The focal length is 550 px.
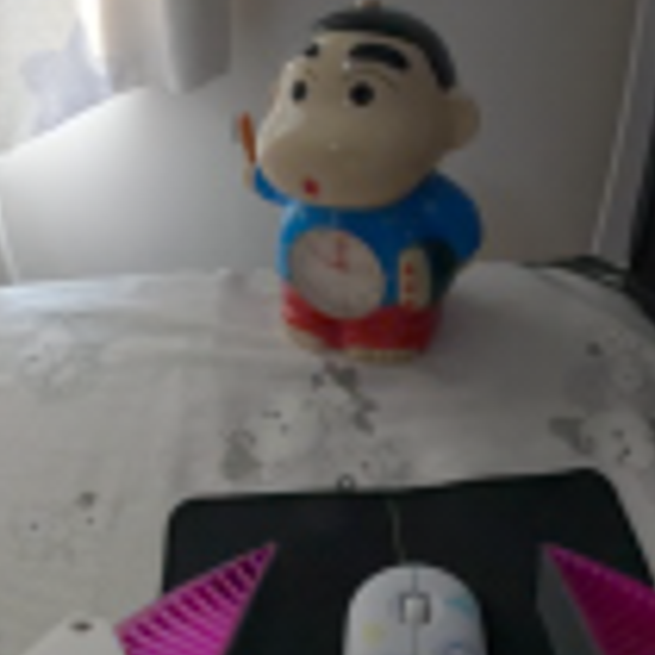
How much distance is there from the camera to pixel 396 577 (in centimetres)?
23.0

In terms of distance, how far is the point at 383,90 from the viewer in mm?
261

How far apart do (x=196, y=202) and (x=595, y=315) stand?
506mm

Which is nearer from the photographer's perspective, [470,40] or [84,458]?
[84,458]

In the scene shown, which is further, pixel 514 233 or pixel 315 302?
pixel 514 233

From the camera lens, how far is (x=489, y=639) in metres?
0.21

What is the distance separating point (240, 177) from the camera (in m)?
0.67

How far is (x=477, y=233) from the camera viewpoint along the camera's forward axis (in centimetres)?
33.3

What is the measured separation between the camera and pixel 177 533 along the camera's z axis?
268 millimetres

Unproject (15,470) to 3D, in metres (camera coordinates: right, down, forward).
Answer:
(-0.207, 0.089, 0.302)

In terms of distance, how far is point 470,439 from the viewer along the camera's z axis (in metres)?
0.31

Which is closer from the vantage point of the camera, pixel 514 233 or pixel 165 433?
pixel 165 433

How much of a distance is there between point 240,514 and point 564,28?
1.924 ft

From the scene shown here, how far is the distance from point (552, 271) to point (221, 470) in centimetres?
33.4

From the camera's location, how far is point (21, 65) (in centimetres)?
44.6

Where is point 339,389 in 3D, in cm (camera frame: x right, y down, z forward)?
(0.7, 4.0, 35.1)

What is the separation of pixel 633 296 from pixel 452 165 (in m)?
0.30

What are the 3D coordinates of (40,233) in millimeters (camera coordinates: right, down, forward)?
(-436, -141, 729)

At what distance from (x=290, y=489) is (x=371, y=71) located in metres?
0.23

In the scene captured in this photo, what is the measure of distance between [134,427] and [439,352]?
8.41 inches

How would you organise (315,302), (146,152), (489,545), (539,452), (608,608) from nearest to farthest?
(608,608), (489,545), (539,452), (315,302), (146,152)

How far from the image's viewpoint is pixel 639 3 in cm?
46.2

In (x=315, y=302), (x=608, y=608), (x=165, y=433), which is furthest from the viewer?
(x=315, y=302)
